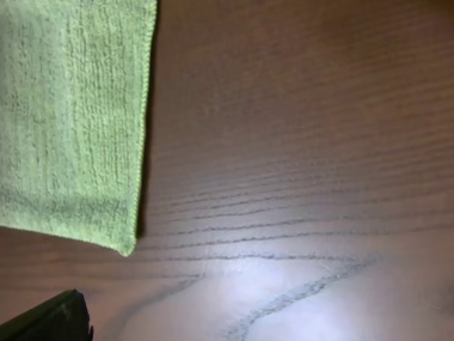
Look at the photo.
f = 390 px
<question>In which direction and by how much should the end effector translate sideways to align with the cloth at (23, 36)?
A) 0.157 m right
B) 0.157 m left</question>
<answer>B</answer>
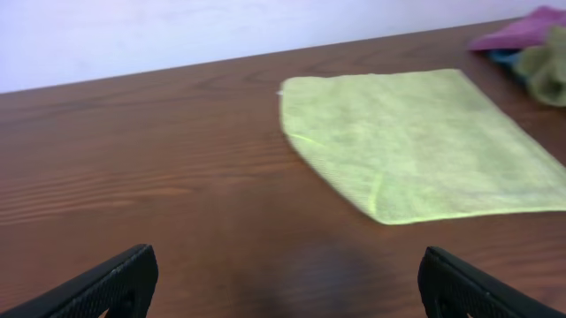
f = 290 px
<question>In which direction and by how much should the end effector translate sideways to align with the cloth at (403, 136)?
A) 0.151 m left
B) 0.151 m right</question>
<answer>B</answer>
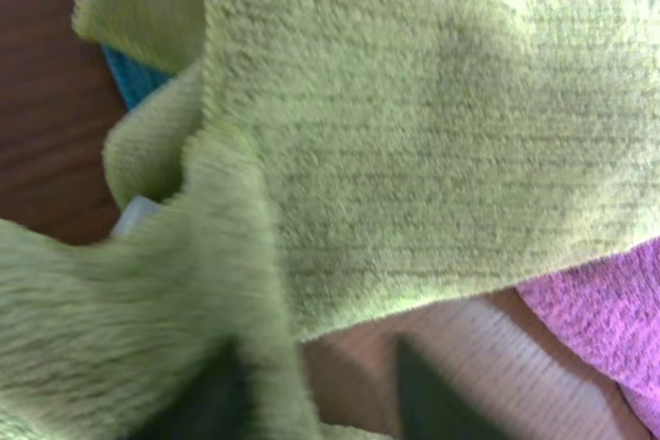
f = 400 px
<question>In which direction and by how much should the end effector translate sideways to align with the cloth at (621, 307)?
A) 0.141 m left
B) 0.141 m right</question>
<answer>B</answer>
